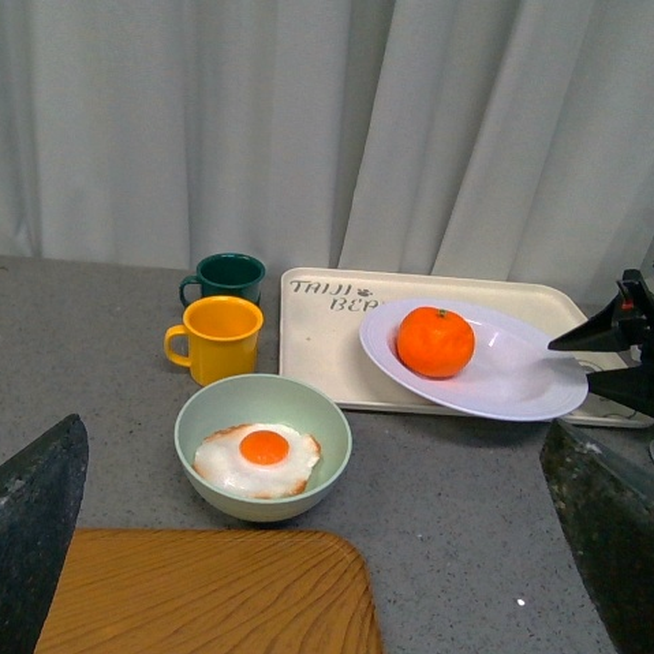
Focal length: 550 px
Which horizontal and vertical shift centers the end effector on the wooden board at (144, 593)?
Left: 8.3 centimetres, down: 24.5 centimetres
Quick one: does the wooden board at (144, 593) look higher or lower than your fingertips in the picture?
Lower
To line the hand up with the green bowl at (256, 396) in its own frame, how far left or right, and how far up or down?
Left: 1.3 centimetres, down: 21.2 centimetres
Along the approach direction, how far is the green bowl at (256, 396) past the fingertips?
30.0 centimetres
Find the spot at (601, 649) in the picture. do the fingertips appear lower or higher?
Higher
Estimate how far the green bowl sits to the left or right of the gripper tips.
Left: 1.3 centimetres
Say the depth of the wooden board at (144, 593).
34.3 centimetres
